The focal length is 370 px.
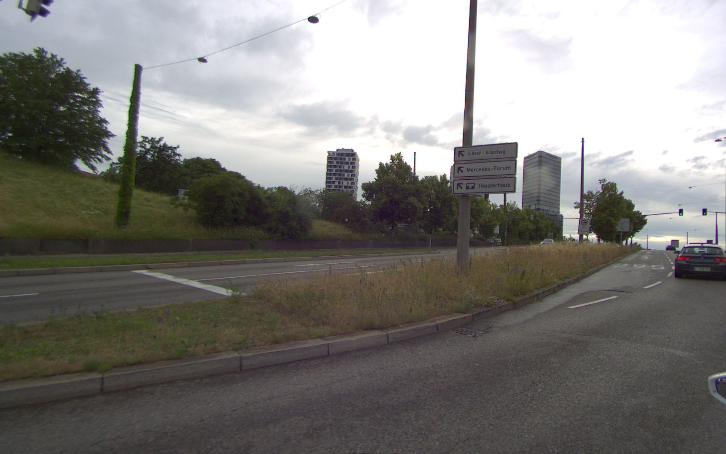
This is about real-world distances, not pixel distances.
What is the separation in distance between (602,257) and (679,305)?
17570mm

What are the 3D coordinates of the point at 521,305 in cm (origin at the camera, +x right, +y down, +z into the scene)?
(352, 165, 842)

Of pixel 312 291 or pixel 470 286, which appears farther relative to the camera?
pixel 470 286

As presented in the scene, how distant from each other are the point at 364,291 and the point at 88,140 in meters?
35.3

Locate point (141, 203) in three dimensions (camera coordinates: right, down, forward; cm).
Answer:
(-1736, -197, 2884)

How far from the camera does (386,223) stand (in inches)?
1742

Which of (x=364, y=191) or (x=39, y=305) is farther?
(x=364, y=191)

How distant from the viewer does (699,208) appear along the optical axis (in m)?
58.8

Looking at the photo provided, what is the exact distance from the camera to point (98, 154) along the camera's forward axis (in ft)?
120

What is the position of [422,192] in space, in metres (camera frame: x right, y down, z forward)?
(7.43, -4.75, 48.94)

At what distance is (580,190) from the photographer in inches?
1555

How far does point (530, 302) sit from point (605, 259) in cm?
1927

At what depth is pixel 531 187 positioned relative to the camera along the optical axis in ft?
36.8

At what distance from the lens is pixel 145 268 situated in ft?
42.0

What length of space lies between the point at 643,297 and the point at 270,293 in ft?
31.0

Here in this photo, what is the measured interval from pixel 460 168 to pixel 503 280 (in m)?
4.03

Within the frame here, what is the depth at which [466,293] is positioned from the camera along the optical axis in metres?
8.00

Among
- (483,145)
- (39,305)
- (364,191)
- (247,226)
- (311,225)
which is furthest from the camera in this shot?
(364,191)

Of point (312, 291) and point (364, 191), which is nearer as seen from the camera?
point (312, 291)

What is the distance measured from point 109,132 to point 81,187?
32.8 feet

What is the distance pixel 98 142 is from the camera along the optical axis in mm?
34465

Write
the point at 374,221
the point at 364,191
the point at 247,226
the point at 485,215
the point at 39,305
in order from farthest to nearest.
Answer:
1. the point at 485,215
2. the point at 364,191
3. the point at 374,221
4. the point at 247,226
5. the point at 39,305

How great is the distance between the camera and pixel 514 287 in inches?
368
